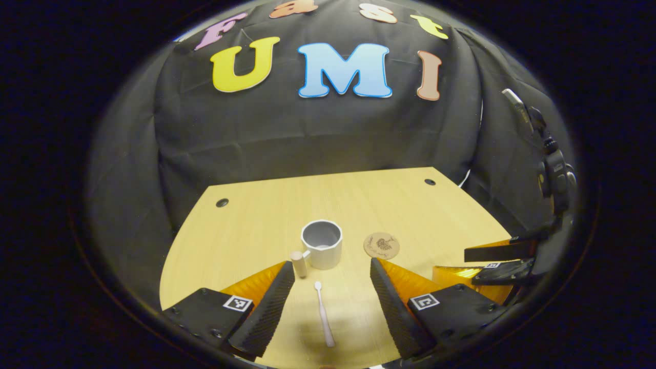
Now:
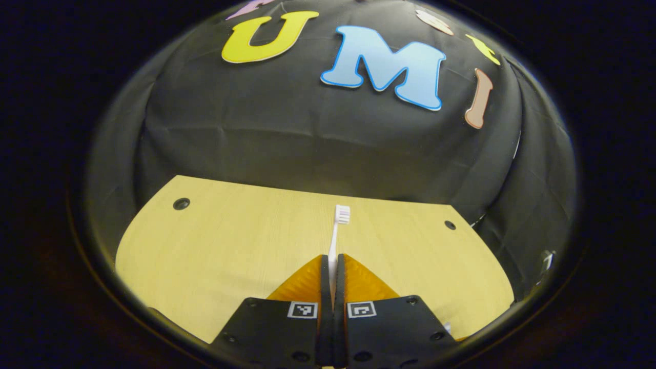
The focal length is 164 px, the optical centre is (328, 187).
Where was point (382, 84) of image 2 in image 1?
[342, 88]
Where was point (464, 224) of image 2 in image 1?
[444, 179]
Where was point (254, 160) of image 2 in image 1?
[269, 161]
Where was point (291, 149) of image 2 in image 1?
[293, 148]
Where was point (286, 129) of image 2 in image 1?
[285, 135]
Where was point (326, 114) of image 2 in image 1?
[309, 119]
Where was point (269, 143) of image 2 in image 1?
[276, 147]
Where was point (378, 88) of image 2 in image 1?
[341, 92]
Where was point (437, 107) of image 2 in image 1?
[389, 94]
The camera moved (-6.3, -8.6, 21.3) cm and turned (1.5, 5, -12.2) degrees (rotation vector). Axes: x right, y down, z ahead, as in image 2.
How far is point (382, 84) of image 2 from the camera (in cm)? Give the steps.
Match in image 1: (342, 88)
Lens distortion: too large to triangulate
Depth ≈ 40.8 cm
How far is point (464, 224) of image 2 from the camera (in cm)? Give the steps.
Match in image 1: (444, 179)
Lens distortion: too large to triangulate
Depth ≈ 52.7 cm
